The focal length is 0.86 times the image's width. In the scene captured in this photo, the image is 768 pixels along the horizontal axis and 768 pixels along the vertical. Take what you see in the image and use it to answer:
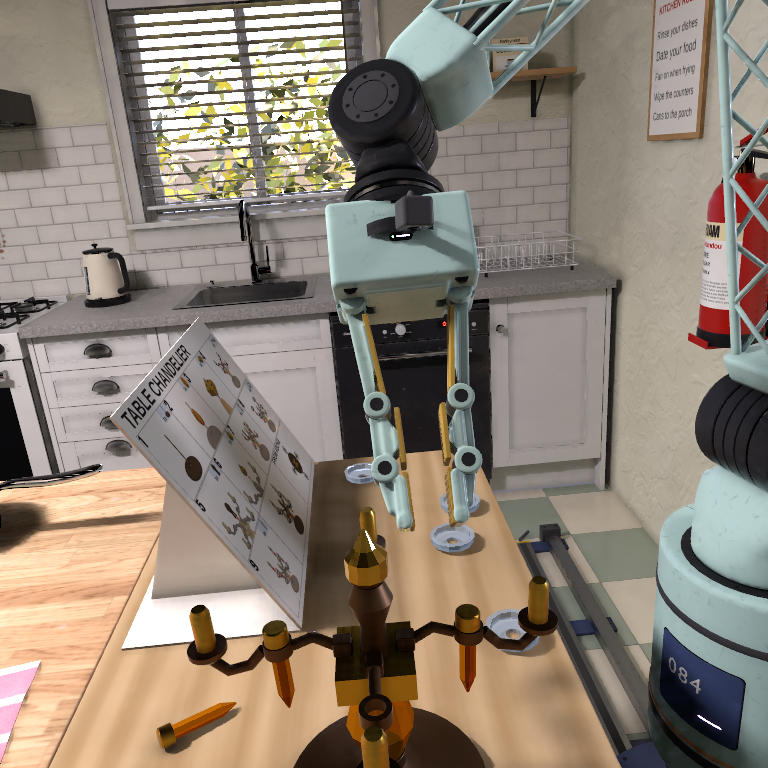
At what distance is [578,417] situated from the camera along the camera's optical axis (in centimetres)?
272.3

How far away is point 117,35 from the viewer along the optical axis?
8.992ft

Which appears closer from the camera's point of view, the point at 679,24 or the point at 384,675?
the point at 384,675

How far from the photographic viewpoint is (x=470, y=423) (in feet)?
1.704

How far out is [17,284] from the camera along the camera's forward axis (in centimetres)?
296.5

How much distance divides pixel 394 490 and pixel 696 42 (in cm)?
189.0

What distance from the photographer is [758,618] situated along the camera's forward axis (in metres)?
0.809

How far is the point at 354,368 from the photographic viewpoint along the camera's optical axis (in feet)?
8.446

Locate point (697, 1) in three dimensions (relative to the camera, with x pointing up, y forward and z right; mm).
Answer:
(1039, 1819, 852)

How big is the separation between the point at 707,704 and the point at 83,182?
9.509ft

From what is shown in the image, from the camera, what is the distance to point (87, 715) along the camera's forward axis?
63.2 centimetres

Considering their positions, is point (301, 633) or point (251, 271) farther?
point (251, 271)

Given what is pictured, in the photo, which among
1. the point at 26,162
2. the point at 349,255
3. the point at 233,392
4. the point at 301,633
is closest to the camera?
the point at 349,255

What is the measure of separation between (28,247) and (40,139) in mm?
459

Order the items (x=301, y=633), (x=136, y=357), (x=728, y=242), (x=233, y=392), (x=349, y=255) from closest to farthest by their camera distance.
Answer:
(x=349, y=255) → (x=301, y=633) → (x=728, y=242) → (x=233, y=392) → (x=136, y=357)

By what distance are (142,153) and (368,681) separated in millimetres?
2927

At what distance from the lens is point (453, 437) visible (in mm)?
508

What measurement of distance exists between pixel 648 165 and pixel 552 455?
1.168 metres

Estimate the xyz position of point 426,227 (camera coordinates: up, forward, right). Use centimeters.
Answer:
(11.8, 50.4, 3.2)

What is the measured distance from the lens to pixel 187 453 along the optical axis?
2.376 ft

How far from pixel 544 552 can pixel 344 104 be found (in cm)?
212.8

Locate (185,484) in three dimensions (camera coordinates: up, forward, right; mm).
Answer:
(-102, 680, -202)

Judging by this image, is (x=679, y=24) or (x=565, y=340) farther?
(x=565, y=340)
